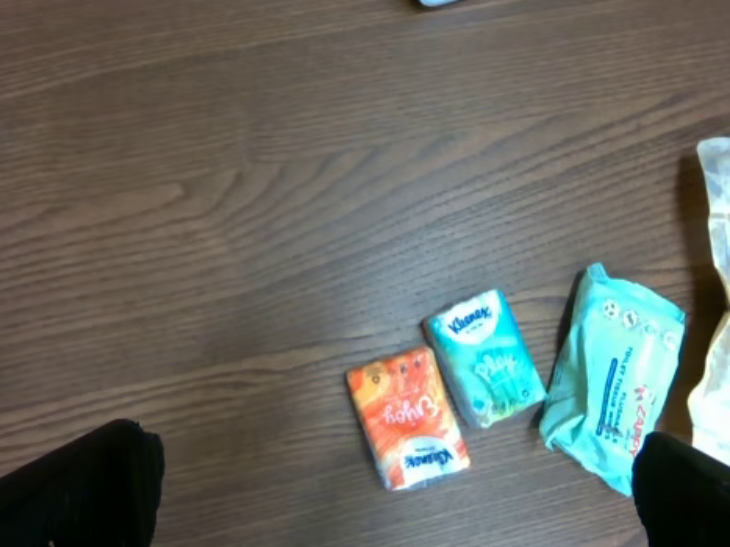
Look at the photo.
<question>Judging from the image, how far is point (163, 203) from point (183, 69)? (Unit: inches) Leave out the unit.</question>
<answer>3.7</answer>
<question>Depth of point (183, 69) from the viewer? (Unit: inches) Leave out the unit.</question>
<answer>13.8</answer>
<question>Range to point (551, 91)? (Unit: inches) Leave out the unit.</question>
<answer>14.1</answer>
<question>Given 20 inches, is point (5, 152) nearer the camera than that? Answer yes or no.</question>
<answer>yes</answer>
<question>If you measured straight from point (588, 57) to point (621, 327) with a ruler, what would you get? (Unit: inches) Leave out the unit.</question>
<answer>7.9</answer>
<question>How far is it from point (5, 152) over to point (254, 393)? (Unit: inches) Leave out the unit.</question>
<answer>8.8</answer>
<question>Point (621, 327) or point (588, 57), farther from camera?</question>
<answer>point (588, 57)</answer>
